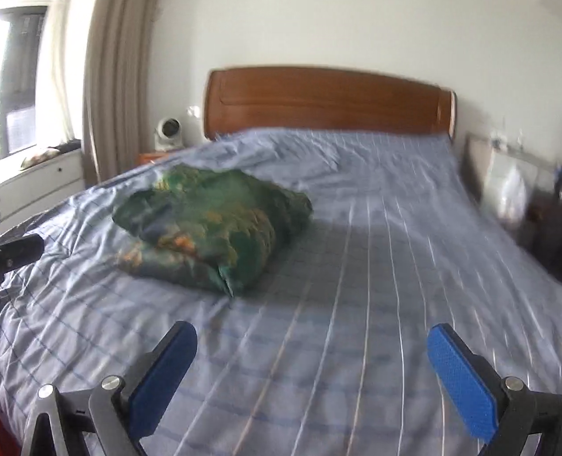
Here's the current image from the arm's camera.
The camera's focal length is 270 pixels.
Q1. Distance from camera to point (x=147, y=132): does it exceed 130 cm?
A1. yes

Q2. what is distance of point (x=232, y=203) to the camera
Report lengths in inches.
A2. approx. 18.9 in

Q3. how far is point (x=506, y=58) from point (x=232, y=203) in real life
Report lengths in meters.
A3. approx. 2.369 m

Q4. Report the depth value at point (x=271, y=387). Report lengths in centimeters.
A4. approx. 25.9 cm

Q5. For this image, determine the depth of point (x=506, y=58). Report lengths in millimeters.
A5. approx. 1256 mm

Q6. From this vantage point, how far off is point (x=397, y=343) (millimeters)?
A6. approx. 317 mm

